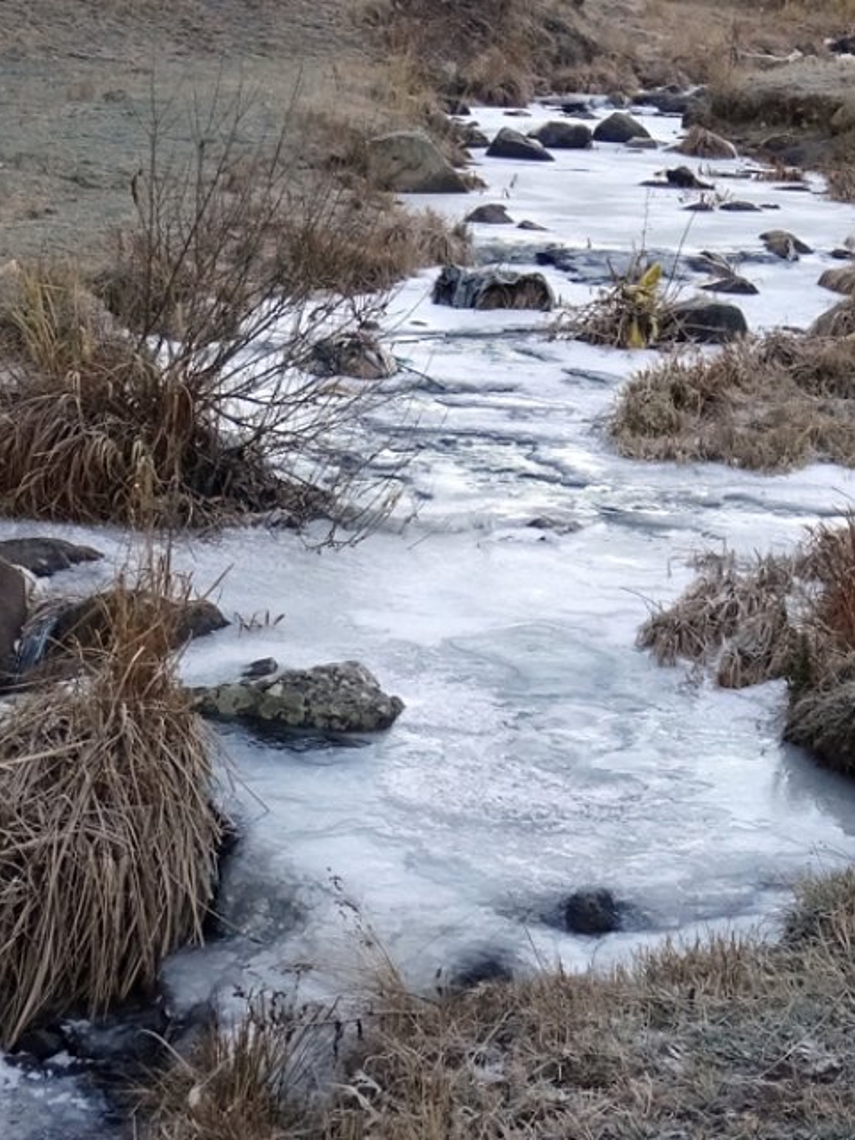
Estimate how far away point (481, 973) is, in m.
3.865
